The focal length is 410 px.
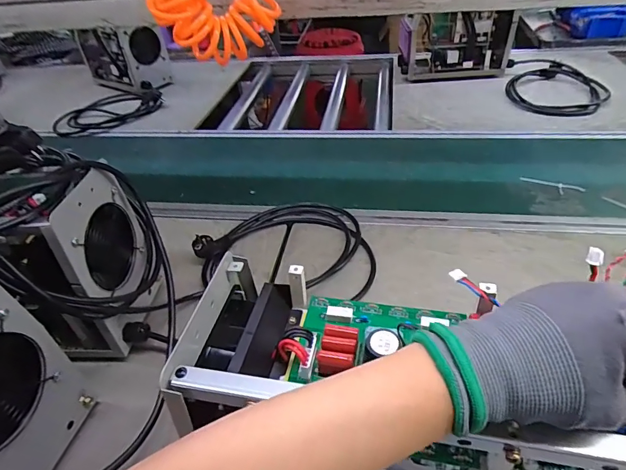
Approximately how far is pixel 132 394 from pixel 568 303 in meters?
0.565

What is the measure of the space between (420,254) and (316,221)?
0.672 feet

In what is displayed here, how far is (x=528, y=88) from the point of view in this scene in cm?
119.5

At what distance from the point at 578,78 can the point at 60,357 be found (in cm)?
141.9

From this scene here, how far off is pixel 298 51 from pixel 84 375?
238.6cm

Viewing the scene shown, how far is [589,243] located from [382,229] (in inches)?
13.34

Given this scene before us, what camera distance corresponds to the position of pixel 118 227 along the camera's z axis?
0.536 metres

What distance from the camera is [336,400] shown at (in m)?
0.205

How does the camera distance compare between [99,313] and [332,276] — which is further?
[332,276]

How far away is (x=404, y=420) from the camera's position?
20.1cm

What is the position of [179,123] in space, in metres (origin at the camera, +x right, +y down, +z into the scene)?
(-0.440, -0.367, 1.342)

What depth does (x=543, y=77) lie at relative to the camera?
123.2 cm

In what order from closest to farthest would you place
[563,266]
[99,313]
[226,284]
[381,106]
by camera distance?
[226,284] < [99,313] < [563,266] < [381,106]

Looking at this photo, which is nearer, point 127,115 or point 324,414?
point 324,414

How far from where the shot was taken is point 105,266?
51.1 cm

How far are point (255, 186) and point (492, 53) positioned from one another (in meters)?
0.944

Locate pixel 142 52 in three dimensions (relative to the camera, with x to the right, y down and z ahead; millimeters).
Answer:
(-554, -592, 1322)

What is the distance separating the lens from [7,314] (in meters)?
0.380

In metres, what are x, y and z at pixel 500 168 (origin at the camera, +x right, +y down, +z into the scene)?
(0.403, -0.143, 0.877)

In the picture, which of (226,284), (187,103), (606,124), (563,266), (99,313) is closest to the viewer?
(226,284)

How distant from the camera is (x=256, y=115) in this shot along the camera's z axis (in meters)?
2.062

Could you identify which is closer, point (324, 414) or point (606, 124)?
point (324, 414)

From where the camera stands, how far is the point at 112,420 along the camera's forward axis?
0.538 metres
